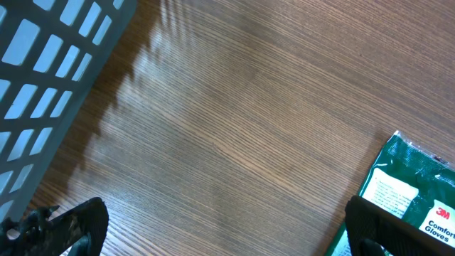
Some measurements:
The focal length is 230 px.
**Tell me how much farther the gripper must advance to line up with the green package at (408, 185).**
0.128 m

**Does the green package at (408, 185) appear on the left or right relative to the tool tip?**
right

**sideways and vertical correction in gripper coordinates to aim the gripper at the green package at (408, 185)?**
right by 0.199 m, down by 0.095 m

